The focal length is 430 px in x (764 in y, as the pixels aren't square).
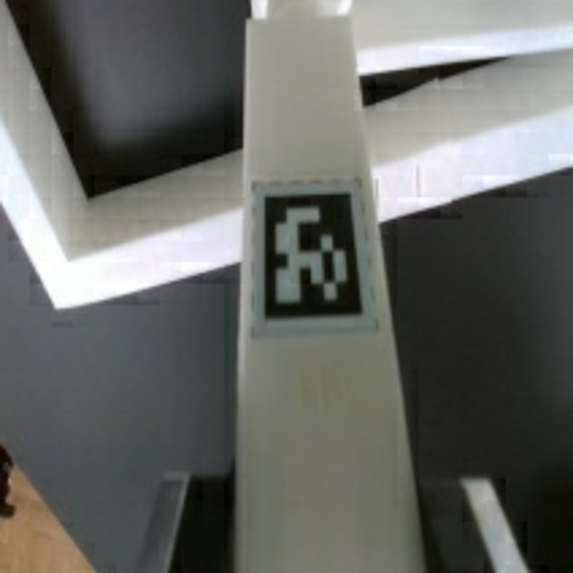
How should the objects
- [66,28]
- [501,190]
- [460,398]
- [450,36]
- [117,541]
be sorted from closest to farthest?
[450,36] → [66,28] → [501,190] → [460,398] → [117,541]

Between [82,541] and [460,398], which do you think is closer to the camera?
[460,398]

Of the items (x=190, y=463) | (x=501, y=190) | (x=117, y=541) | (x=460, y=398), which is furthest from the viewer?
(x=117, y=541)

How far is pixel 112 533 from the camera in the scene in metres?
0.43

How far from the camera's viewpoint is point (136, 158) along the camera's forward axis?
0.803ft

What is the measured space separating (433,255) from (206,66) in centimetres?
15.0

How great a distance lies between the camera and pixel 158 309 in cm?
29.5

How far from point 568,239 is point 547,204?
0.96 inches

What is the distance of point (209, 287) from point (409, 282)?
5.17 inches

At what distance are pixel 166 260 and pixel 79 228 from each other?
5.3cm

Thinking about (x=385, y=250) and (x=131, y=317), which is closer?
(x=385, y=250)

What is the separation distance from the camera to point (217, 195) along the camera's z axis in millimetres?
228

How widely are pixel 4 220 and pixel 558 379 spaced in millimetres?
380

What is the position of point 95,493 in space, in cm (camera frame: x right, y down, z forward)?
(-17.7, 10.8, 40.2)

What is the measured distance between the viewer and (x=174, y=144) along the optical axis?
0.788ft

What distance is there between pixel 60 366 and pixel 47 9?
16.6 cm

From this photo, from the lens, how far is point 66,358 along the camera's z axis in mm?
320

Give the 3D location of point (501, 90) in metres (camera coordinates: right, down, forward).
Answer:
(0.103, -0.053, 0.204)

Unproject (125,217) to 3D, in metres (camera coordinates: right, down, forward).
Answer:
(-0.090, -0.022, 0.241)

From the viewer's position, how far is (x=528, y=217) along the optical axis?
0.823ft

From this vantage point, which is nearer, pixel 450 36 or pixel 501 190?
pixel 450 36

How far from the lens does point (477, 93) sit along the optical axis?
207 millimetres

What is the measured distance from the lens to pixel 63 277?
0.789 feet
